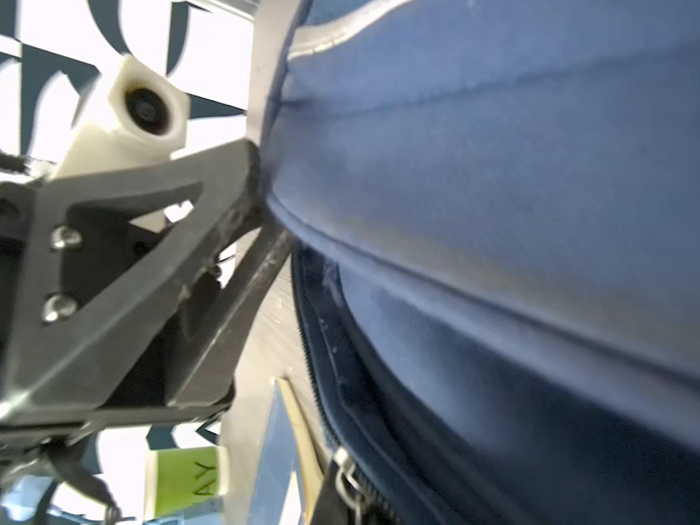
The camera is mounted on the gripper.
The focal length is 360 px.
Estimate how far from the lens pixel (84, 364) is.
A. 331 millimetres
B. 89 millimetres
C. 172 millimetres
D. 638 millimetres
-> B
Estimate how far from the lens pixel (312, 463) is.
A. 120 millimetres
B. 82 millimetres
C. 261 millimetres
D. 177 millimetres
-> C
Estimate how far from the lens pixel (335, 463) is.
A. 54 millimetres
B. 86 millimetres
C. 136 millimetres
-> B
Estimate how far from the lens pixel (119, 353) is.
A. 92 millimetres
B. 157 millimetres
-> A
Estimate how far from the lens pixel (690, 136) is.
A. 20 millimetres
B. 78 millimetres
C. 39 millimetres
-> C
